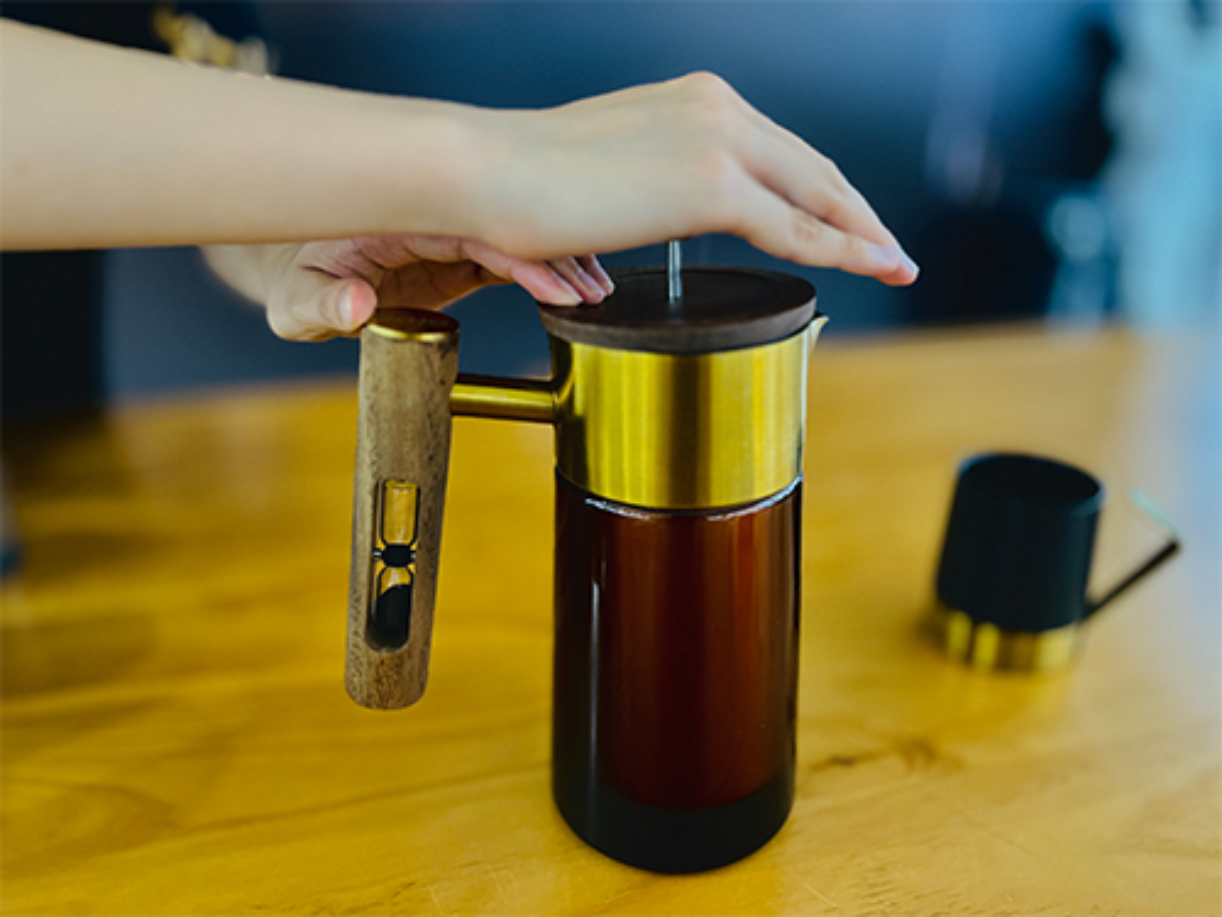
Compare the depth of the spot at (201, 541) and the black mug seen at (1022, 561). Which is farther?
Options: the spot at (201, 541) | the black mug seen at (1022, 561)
the spot at (201, 541)

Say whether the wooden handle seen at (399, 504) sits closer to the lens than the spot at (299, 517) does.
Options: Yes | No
Yes

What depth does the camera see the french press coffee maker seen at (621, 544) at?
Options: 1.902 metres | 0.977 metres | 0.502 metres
0.502 metres

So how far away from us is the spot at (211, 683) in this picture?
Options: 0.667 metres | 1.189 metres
0.667 metres

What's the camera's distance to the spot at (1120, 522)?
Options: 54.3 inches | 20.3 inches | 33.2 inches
33.2 inches

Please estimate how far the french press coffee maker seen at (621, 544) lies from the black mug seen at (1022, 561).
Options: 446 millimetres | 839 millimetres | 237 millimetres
237 millimetres

